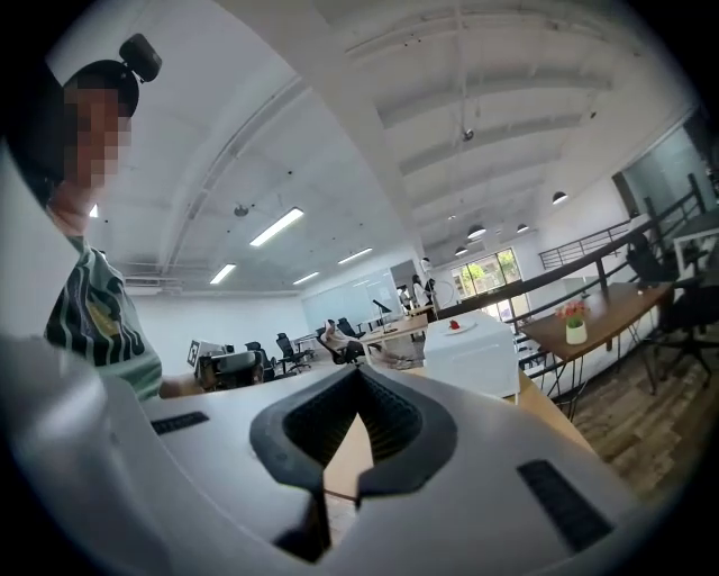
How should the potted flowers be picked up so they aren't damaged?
Gently, by the pot

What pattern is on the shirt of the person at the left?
Dark wavy stripes

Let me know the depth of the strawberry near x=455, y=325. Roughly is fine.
~0.6 m

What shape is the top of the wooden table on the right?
Rectangular

